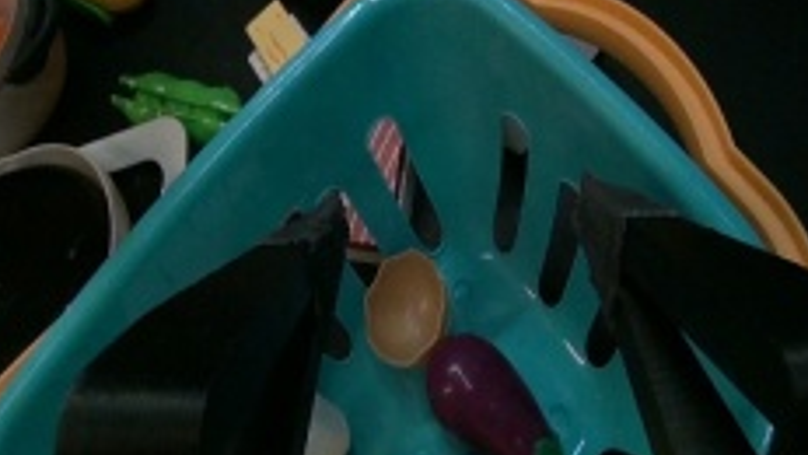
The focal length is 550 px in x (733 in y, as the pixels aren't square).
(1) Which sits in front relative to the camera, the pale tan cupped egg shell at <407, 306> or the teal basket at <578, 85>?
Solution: The teal basket
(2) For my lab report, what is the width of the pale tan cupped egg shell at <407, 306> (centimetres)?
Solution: 4.1 centimetres
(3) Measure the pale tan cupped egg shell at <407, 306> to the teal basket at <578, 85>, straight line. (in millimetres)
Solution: 130 millimetres
